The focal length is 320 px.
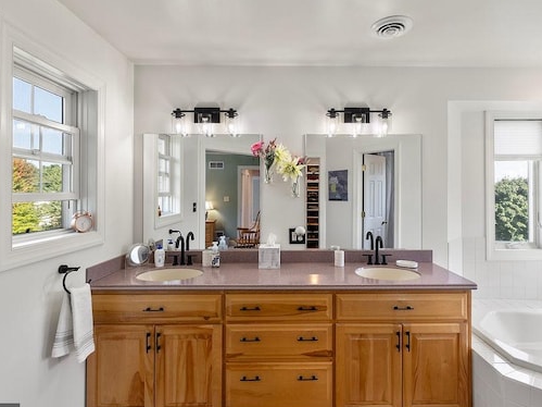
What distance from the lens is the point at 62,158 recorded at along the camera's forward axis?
1.98 metres

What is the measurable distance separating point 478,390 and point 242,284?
1481mm

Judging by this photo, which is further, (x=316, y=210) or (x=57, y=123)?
(x=316, y=210)

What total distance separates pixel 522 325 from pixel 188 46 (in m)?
3.12

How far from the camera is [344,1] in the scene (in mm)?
1634

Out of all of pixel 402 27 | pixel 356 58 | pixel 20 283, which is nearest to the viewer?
pixel 20 283

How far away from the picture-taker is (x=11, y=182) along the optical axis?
1.49 metres

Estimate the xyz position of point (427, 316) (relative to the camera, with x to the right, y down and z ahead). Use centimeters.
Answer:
(92, 66, 185)

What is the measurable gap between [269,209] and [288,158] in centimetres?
43

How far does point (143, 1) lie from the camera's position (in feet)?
5.66

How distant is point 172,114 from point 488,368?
264 centimetres

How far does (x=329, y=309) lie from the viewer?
188cm

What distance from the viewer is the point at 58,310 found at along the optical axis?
1793 mm

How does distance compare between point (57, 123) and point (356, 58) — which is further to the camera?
point (356, 58)

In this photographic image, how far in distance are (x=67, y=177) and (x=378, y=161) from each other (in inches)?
83.5

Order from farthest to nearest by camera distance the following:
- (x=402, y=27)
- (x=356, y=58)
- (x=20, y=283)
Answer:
(x=356, y=58) > (x=402, y=27) > (x=20, y=283)

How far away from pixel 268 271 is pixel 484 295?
1.89m

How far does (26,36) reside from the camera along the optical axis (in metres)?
1.53

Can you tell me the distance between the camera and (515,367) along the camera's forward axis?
1.65 meters

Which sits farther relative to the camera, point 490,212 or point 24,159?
point 490,212

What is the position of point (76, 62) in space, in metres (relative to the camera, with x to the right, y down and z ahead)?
(-1.09, -0.80, 1.89)

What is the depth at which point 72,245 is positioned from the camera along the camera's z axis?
1.85m

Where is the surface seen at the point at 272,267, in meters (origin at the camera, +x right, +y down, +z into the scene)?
(0.01, 0.45, 2.31)
